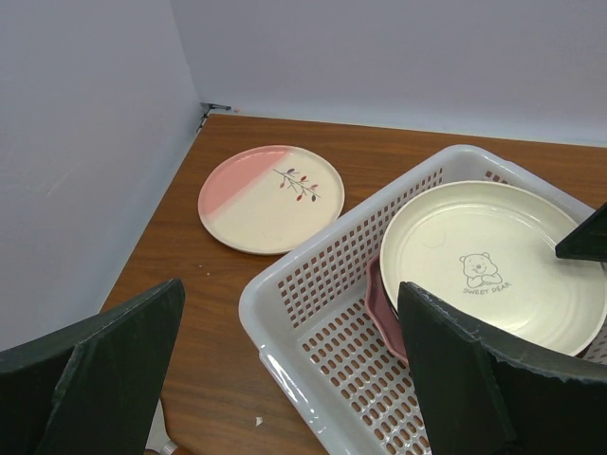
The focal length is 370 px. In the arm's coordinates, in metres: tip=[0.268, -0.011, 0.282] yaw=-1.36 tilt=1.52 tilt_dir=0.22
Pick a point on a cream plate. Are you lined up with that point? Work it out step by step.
Cream plate: pixel (270, 196)
Where the gripper would land if it went straight down: (308, 400)
Gap right in the picture: about -0.057 m
Gap up in the picture: about 0.301 m
Picture right, in the arm's axes = (cos(yaw), sin(yaw)) = (cos(-1.36), sin(-1.36)) = (0.209, -0.978)
Picture up, in the arm's axes = (-sin(yaw), cos(yaw)) = (0.978, 0.209)
Move = gap right * picture right + gap up * picture up = -0.057 * (0.209, -0.978) + 0.301 * (0.978, 0.209) = (0.282, 0.119) m
Goal = tip + move = (0.268, -0.011) + (0.282, 0.119) = (0.550, 0.108) m
Distance to move = sqrt(0.282^2 + 0.119^2) = 0.306 m
Lined up (within 0.02 m)? 0.306 >= 0.02, so no
